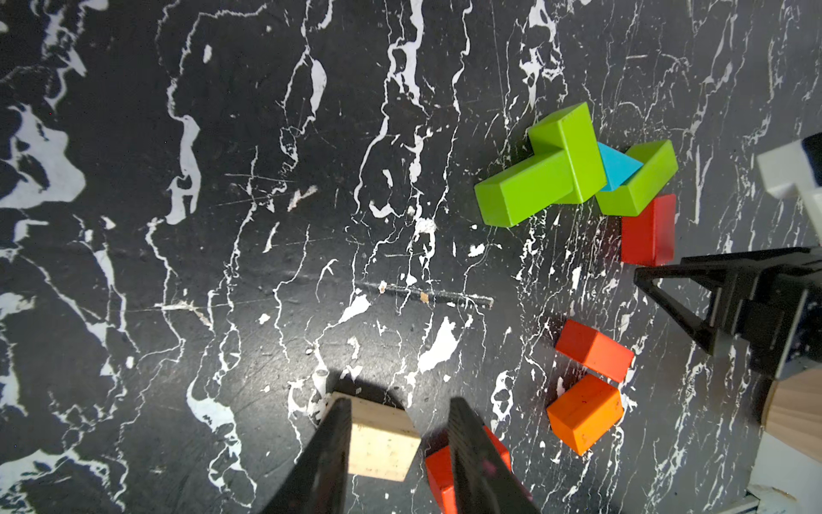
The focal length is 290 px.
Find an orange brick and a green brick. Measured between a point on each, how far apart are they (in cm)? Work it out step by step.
Orange brick: pixel (586, 411), depth ~ 25.2 cm
Green brick: pixel (623, 202), depth ~ 23.6 cm
Gap across the image ~ 17.0 cm
Depth gap = 25.2 - 23.6 = 1.6 cm
Straight-line distance = sqrt(gap across the image**2 + depth gap**2) = sqrt(17.0**2 + 1.6**2) = 17.1 cm
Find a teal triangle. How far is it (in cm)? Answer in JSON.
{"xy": [620, 165], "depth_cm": 21.9}
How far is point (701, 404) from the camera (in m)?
0.38
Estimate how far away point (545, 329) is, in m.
0.26
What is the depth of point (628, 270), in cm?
28.5
